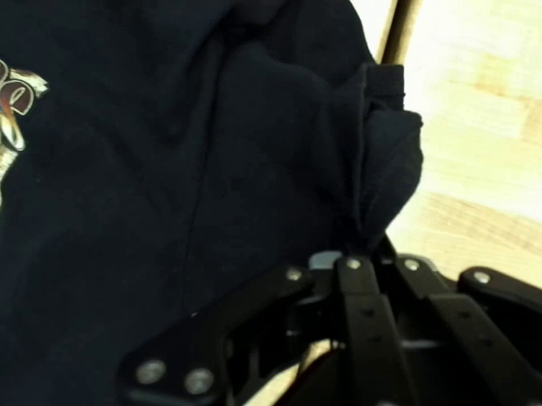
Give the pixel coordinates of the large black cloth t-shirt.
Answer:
(121,197)

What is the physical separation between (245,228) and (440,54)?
211 mm

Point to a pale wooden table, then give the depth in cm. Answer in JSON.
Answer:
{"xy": [499, 141], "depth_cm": 30.7}

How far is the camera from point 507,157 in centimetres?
30.8

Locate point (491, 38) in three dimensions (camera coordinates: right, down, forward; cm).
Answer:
(16.1, -12.1, 29.7)

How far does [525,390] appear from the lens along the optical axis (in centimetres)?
7.1

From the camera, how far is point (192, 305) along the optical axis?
0.209 meters

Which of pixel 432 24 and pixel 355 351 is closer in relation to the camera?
pixel 355 351

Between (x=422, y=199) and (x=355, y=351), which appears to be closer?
(x=355, y=351)

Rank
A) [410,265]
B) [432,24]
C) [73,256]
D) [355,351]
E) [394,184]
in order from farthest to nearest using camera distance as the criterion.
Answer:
[432,24]
[73,256]
[394,184]
[410,265]
[355,351]

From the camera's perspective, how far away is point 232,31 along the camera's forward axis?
0.687 feet

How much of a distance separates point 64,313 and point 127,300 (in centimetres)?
3.4

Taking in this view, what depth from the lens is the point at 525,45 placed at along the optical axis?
11.70 inches

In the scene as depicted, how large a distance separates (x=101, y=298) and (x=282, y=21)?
6.65 inches

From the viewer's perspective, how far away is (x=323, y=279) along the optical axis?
0.127 metres

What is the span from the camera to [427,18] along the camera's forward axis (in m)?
0.296

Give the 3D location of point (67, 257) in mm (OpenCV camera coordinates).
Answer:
(-102, 28, 213)

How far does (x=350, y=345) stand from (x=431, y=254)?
10.08 inches

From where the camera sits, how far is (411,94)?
303 millimetres
